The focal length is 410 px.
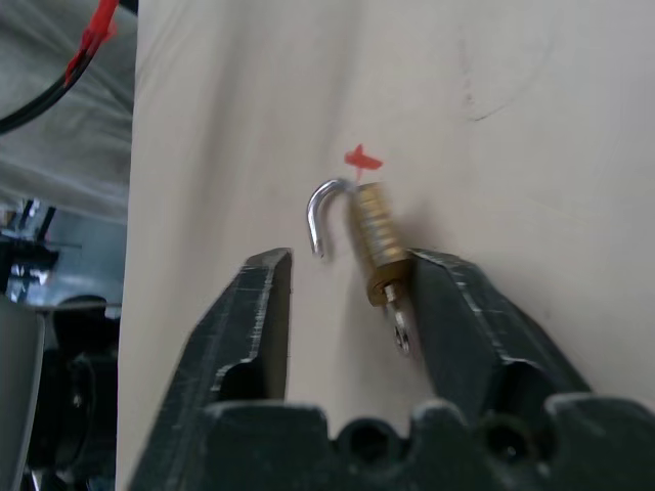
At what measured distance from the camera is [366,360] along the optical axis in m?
0.102

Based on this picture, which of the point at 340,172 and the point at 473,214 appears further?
the point at 340,172

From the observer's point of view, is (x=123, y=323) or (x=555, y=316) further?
(x=123, y=323)

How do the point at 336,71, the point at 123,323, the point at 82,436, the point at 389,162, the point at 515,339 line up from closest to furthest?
1. the point at 515,339
2. the point at 389,162
3. the point at 336,71
4. the point at 123,323
5. the point at 82,436

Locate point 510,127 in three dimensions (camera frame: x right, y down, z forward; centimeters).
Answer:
(4.4, -2.7, 9.4)

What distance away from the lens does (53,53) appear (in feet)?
2.278

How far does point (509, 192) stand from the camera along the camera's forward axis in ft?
0.293

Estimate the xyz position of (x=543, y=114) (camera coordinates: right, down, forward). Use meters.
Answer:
(0.049, -0.029, 0.090)

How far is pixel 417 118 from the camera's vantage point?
0.372 feet

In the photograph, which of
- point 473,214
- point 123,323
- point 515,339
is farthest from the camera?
point 123,323

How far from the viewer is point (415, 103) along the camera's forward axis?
0.115m

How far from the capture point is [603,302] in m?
0.073

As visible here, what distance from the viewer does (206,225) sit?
0.174 m

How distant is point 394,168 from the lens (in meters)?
0.114

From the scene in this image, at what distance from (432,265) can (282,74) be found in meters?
0.113

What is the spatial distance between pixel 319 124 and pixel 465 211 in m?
0.066

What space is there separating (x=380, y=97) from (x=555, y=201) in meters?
0.063

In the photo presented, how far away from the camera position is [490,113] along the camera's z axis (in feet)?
0.324

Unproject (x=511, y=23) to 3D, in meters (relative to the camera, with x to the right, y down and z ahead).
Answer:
(0.047, -0.055, 0.101)

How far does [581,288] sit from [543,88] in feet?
0.153

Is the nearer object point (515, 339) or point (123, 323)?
point (515, 339)

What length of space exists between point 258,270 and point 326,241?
0.042 metres
